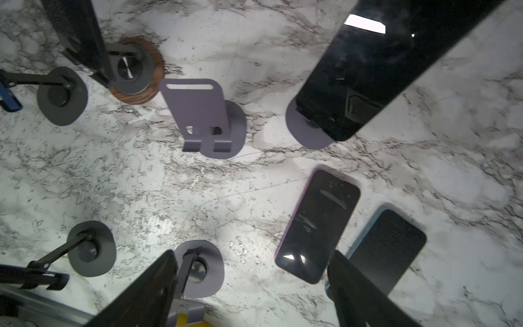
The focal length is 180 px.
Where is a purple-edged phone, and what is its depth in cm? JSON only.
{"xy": [316, 225], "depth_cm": 26.0}
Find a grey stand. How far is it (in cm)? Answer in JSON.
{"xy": [211, 120], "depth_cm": 19.5}
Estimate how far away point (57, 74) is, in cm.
29.0
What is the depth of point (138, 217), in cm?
28.4
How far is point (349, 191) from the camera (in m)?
0.255
